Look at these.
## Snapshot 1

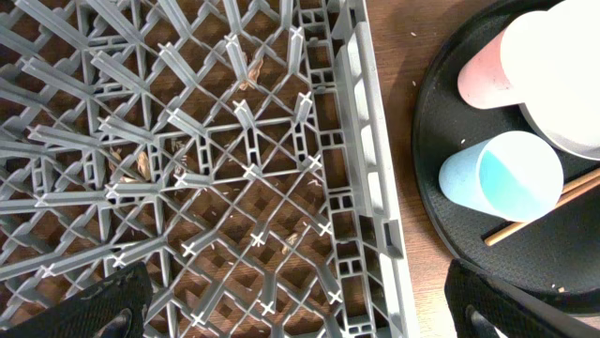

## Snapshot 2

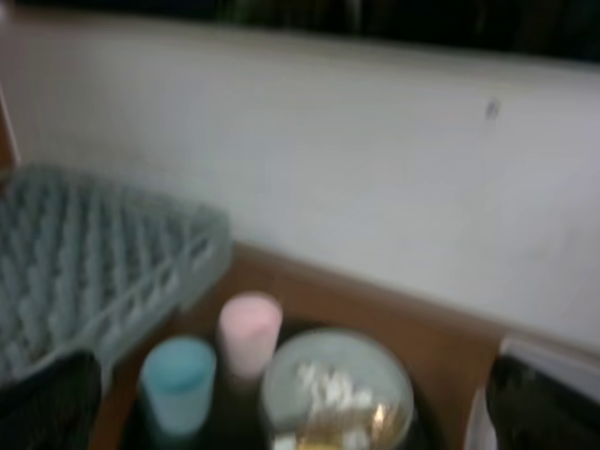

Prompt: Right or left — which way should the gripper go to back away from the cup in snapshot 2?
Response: right

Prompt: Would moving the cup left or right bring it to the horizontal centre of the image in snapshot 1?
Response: left

